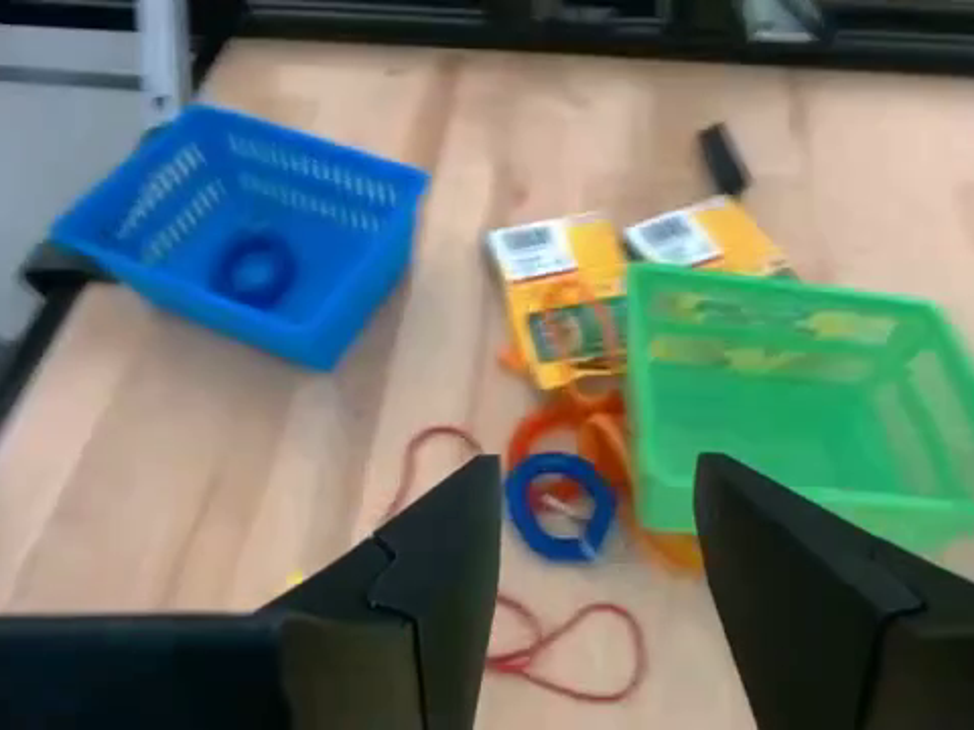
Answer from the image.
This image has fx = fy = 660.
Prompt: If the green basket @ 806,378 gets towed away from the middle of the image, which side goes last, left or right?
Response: left

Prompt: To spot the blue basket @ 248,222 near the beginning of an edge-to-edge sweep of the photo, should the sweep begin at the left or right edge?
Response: left

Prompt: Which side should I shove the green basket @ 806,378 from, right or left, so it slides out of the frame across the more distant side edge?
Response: right

